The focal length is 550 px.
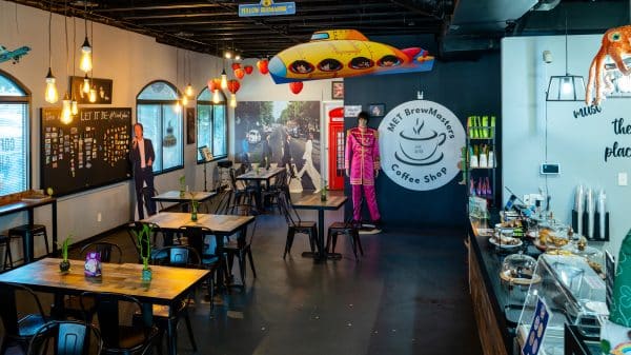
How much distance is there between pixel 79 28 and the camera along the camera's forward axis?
8.56 meters

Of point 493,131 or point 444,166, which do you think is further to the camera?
point 444,166

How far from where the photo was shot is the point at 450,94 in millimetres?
9664

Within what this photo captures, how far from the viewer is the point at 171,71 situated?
11852mm

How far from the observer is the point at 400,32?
9695 mm

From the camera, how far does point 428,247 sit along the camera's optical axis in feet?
28.0

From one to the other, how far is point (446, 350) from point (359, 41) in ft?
12.5

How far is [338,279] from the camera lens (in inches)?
270

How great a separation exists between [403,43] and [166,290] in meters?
7.20

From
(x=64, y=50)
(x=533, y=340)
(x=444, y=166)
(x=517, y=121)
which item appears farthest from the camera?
(x=444, y=166)

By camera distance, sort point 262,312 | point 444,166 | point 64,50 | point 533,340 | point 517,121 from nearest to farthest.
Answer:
point 533,340
point 262,312
point 517,121
point 64,50
point 444,166

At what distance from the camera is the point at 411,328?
5.27m

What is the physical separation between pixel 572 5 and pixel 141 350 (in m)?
6.20

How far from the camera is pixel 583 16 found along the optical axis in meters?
6.78

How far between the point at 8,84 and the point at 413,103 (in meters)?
6.30

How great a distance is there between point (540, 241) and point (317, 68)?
12.2ft

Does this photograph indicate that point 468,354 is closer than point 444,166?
Yes

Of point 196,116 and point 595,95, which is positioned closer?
point 595,95

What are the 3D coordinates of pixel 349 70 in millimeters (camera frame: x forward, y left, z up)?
(6988, -431, 1352)

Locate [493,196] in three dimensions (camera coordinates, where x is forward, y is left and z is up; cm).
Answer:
(818, -263, -28)

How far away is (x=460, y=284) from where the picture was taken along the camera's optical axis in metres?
6.58

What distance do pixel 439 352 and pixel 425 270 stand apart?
2.61 m

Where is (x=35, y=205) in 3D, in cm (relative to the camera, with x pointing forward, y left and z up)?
(702, 355, -36)
